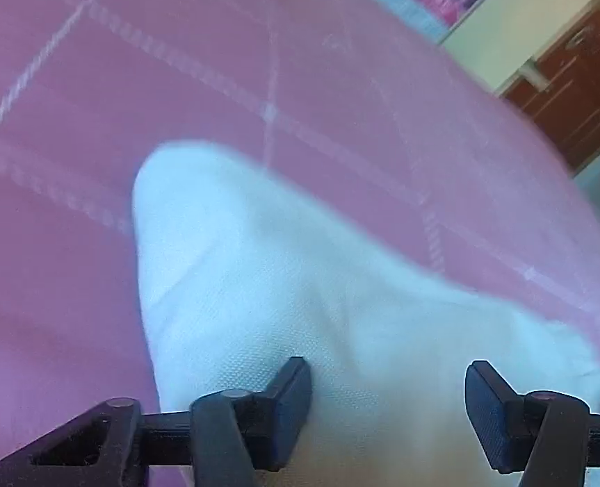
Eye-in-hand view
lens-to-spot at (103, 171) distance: 32 centimetres
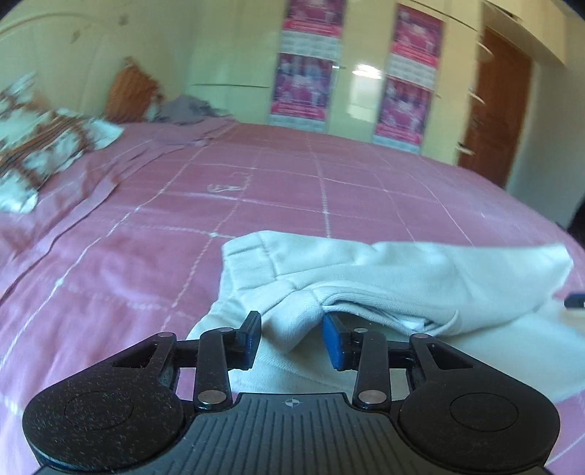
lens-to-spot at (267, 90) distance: 168 centimetres
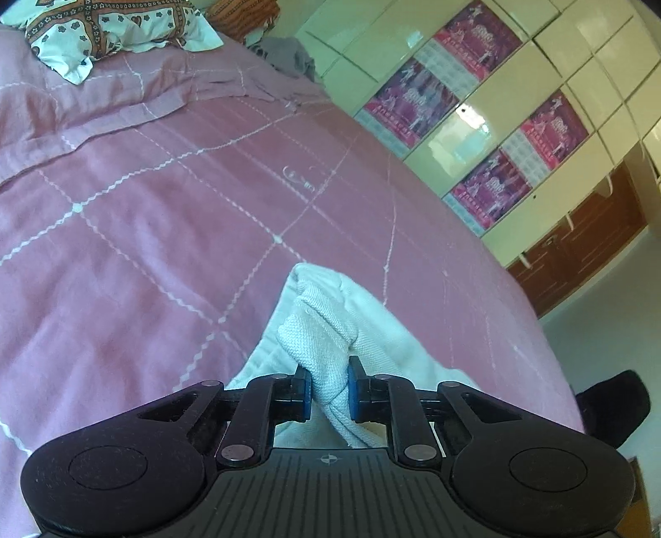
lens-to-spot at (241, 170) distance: 37 centimetres
